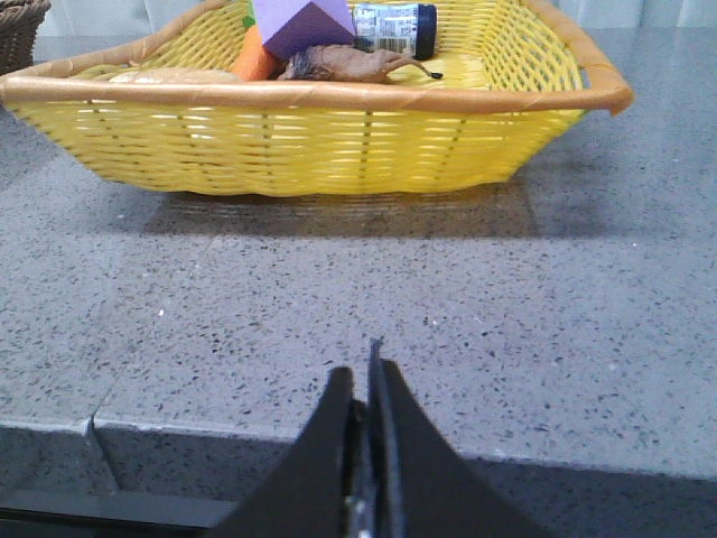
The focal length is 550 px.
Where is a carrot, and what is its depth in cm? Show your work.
Pixel: (254, 64)
Edge pixels: (242, 49), (279, 65)
Apparent span = sqrt((279 - 242)^2 + (65 - 49)^2) = 40 px
Real span: about 3.4 cm
Depth = focal length * real span / apparent span = 550 * 3.4 / 40 = 46.8 cm
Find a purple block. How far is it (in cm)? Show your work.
Pixel: (292, 25)
Edge pixels: (260, 29), (353, 29)
Apparent span = 353 - 260 = 93 px
Real span: about 7.8 cm
Depth = focal length * real span / apparent span = 550 * 7.8 / 93 = 46.1 cm
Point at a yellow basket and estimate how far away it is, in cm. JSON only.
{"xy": [527, 73], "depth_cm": 36.0}
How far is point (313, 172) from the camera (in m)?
0.268
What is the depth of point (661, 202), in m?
0.299
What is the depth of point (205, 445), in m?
0.187
